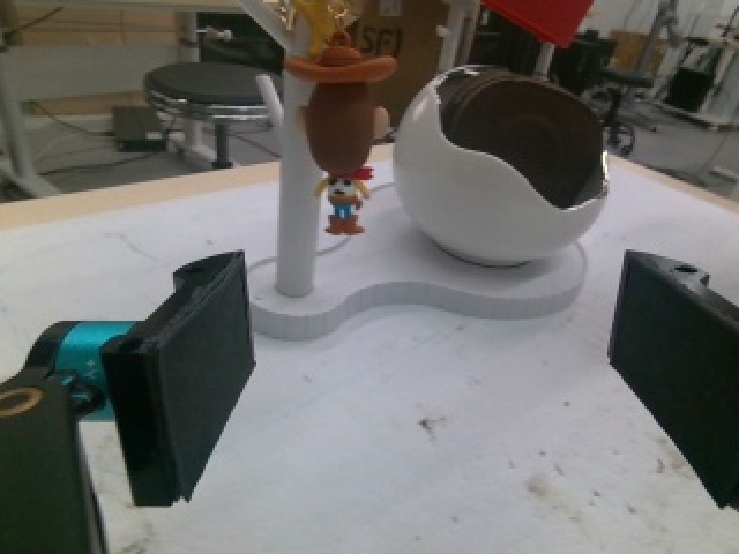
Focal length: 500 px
camera range to the point at x=331, y=375 = 234 millimeters
the point at x=629, y=229 or the point at x=275, y=354 in front = the point at x=275, y=354
the point at x=502, y=148 camera depth = 285 millimeters
